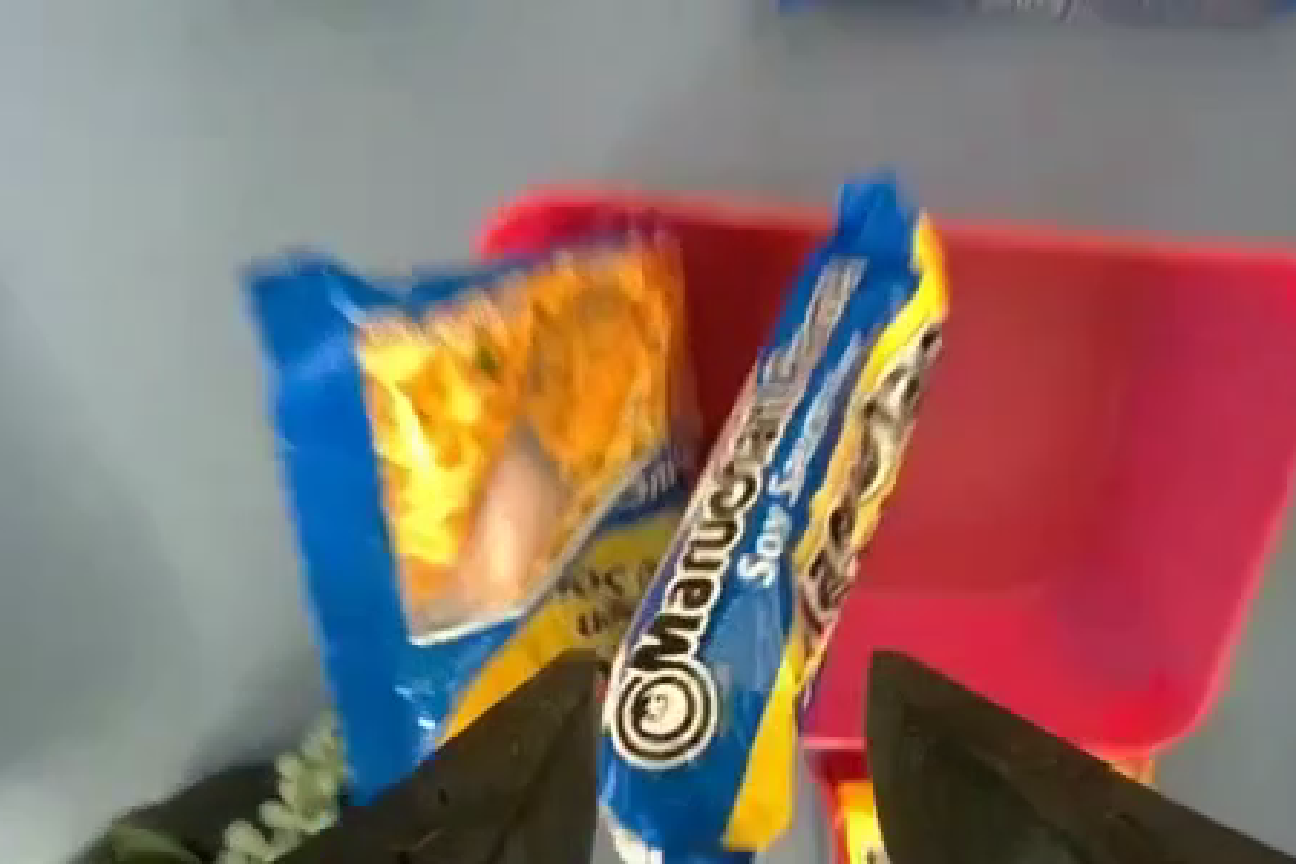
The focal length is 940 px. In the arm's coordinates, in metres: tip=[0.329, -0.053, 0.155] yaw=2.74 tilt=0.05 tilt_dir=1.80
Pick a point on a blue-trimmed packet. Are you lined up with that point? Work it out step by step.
Blue-trimmed packet: at (747, 588)
Where the gripper would land: (717, 596)
Error right in the image: about 0.005 m
Error up in the image: about 0.001 m
Image right, in the arm's axes = (cos(yaw), sin(yaw)) = (cos(2.74), sin(2.74)) = (-0.920, 0.391)
Image up, in the arm's axes = (-sin(yaw), cos(yaw)) = (-0.391, -0.920)
Move = error right * image right + error up * image up = 0.005 * (-0.920, 0.391) + 0.001 * (-0.391, -0.920) = (-0.005, 0.001) m
New position = tip + move = (0.329, -0.053) + (-0.005, 0.001) = (0.324, -0.052) m
Distance to move = sqrt((-0.005)^2 + 0.001^2) = 0.005 m
Lined up (within 0.02 m)? 0.005 < 0.02, so yes
